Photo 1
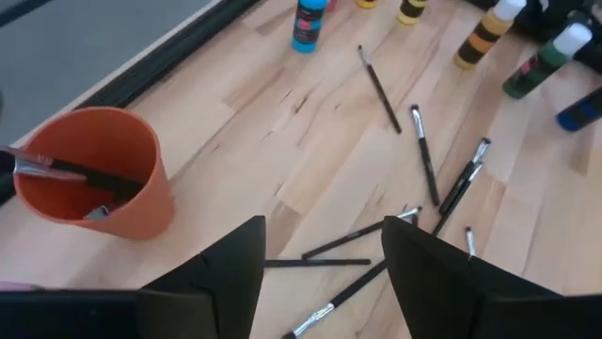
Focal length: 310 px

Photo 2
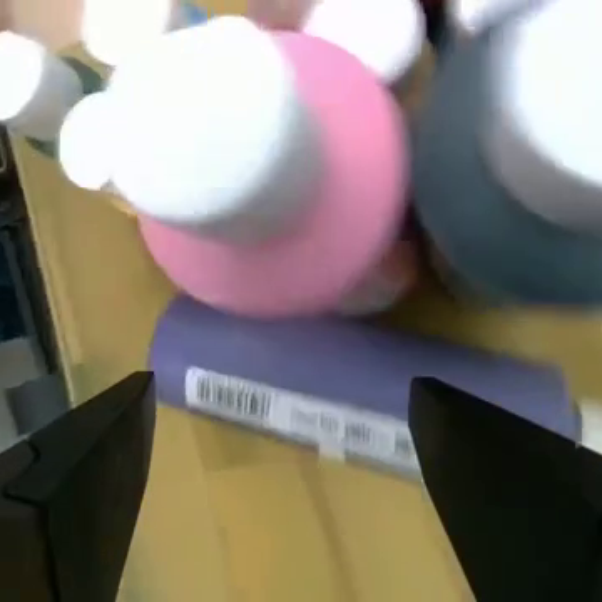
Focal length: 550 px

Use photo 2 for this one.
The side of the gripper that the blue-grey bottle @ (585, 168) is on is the right.
